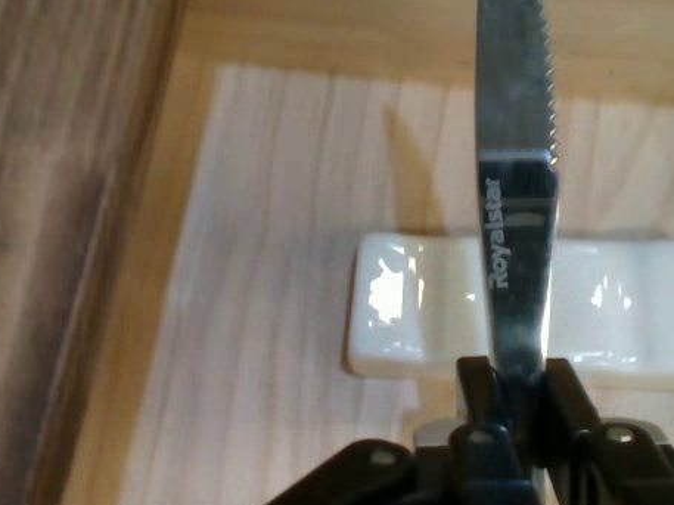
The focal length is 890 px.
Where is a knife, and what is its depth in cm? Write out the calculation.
Location: (518, 180)
Opposite edges: (479, 171), (554, 167)
Apparent span = √((554 - 479)² + (171 - 167)²) = 75 px
Physical span ≈ 1.3 cm
Distance = focal length × physical span / apparent span = 890 × 1.3 / 75 = 15.4 cm
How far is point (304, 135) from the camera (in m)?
0.31
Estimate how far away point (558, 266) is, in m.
0.27
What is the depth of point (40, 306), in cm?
18.3
